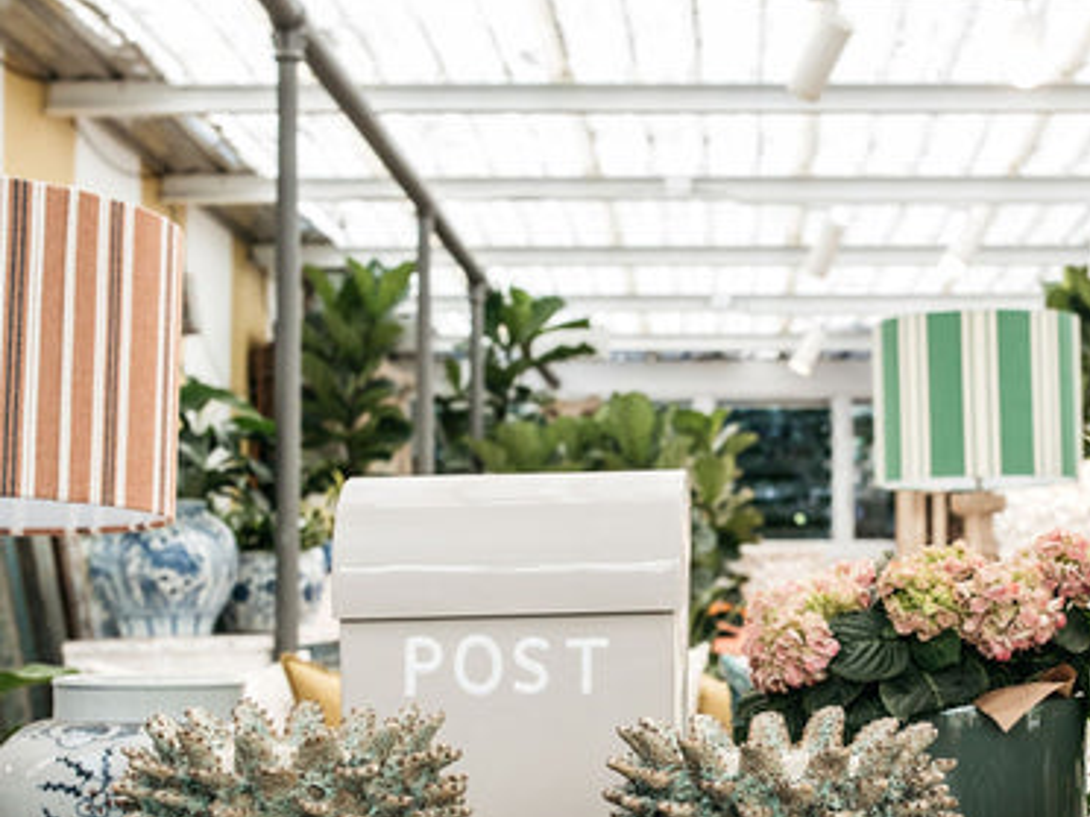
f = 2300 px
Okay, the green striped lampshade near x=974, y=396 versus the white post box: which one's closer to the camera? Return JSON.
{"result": "white post box"}
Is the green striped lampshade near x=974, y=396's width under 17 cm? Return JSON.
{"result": false}
